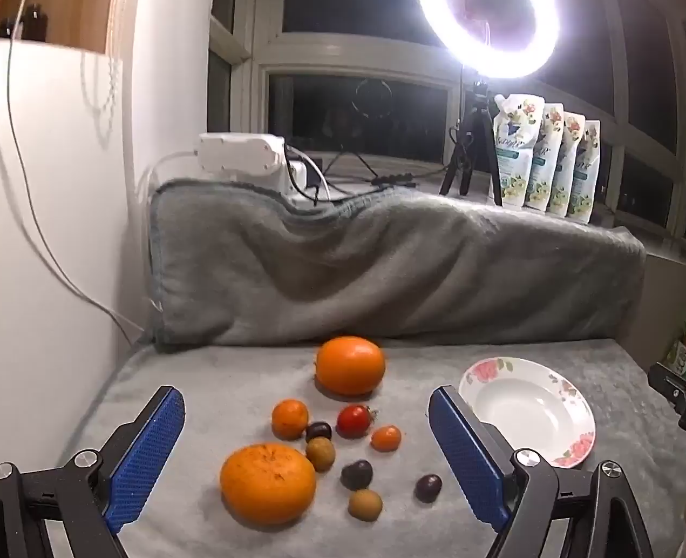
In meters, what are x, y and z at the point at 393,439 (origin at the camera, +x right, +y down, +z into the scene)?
(0.051, 0.149, 0.284)

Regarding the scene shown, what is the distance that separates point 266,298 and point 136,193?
0.231 metres

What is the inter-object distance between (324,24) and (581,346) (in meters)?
1.159

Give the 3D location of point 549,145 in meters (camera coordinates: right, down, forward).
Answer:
(0.417, -0.269, 0.532)

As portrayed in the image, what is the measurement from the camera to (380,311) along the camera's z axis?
427 mm

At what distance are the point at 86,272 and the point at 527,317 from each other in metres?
0.607

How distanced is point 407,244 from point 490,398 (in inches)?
8.37

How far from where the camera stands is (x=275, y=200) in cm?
37.9

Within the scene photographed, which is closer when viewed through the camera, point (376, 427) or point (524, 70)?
point (376, 427)

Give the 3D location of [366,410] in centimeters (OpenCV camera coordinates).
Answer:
(2.5, 12.8, 30.7)

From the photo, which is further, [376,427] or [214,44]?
[214,44]

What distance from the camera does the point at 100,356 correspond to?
12.28 inches

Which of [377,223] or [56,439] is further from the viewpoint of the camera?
[377,223]

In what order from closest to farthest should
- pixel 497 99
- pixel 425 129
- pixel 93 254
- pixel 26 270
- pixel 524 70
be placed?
pixel 26 270 → pixel 93 254 → pixel 524 70 → pixel 497 99 → pixel 425 129

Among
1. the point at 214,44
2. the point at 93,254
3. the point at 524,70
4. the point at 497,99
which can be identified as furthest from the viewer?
the point at 214,44

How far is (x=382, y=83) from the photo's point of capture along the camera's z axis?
3.356 ft

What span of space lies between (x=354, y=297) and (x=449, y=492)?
25.2 centimetres

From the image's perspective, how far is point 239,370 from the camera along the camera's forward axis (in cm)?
37.1

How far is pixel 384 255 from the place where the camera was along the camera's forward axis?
16.25 inches

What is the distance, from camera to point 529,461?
68mm

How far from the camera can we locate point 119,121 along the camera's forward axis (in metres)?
0.315

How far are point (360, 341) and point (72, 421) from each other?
33.2 cm

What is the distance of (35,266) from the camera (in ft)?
0.672
